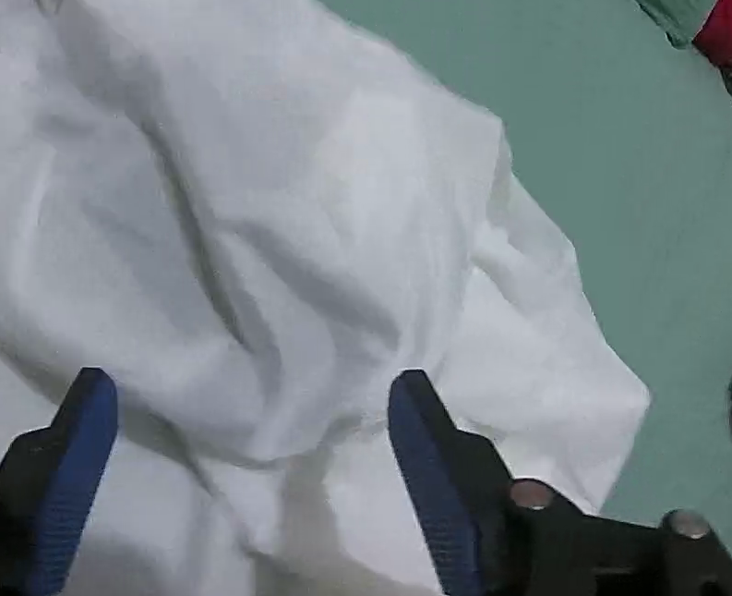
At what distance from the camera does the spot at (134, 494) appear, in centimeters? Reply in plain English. Looking through the camera, the spot at (134, 494) is about 12.6cm away.
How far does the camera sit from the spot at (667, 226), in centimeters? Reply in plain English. The spot at (667, 226) appears at a camera distance of 36.1cm.
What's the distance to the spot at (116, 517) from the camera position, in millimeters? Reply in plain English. The distance from the camera to the spot at (116, 517) is 121mm.
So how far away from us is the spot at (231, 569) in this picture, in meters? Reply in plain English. The camera is separated from the spot at (231, 569) by 0.130m.
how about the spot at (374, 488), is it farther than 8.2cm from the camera Yes
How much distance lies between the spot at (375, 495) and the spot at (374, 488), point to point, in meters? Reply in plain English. The actual distance between the spot at (375, 495) and the spot at (374, 488) is close to 0.002m.
